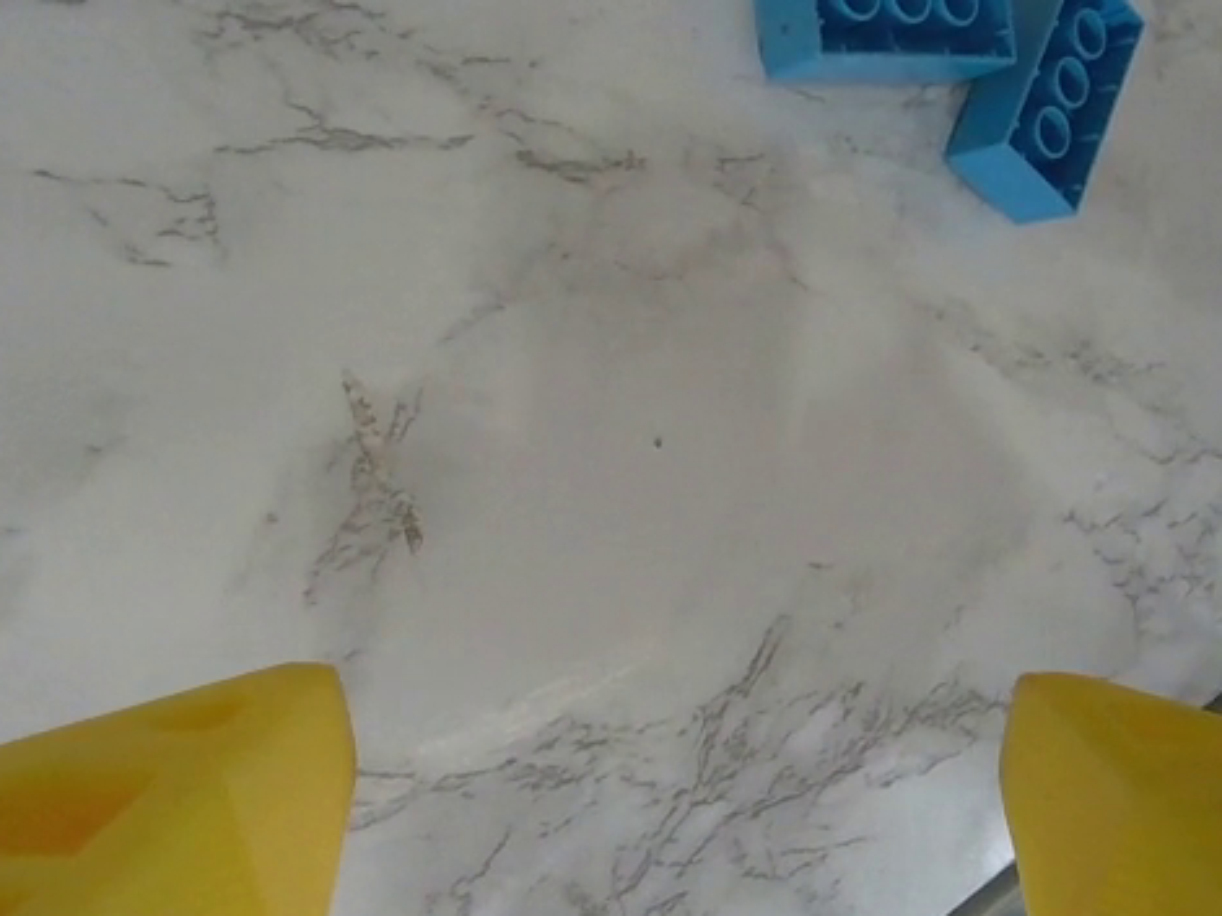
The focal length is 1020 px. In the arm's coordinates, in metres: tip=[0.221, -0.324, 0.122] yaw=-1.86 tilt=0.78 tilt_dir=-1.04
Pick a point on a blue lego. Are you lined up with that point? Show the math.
Blue lego: at (883, 1)
Going straight down, the gripper lands at: (352, 575)
Offset right in the picture ≈ 0.110 m
Offset up in the picture ≈ 0.125 m
Picture right, in the arm's axes = (cos(yaw), sin(yaw)) = (cos(-1.86), sin(-1.86)) = (-0.285, -0.958)
Picture up, in the arm's axes = (-sin(yaw), cos(yaw)) = (0.958, -0.285)
Move = offset right × picture right + offset up × picture up = 0.110 × (-0.285, -0.958) + 0.125 × (0.958, -0.285) = (0.088, -0.141) m
Target = tip + move = (0.221, -0.324) + (0.088, -0.141) = (0.309, -0.465) m
Length of the move = √(0.088² + (-0.141)²) = 0.166 m
Lined up (within 0.02 m)? 0.166 ≥ 0.02, so no
